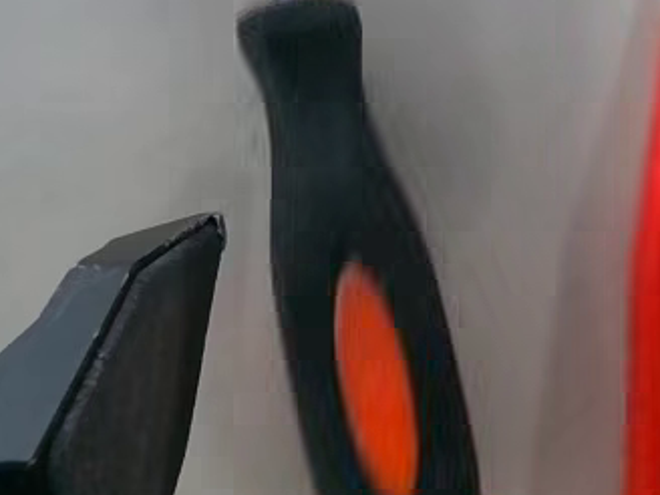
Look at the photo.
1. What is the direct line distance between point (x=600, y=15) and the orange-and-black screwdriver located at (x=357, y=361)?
6.3 centimeters
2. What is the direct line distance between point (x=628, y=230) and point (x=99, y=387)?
7.9 centimeters
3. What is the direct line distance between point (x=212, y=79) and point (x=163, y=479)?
5.6 centimeters
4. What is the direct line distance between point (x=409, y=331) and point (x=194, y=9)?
5.4 centimeters
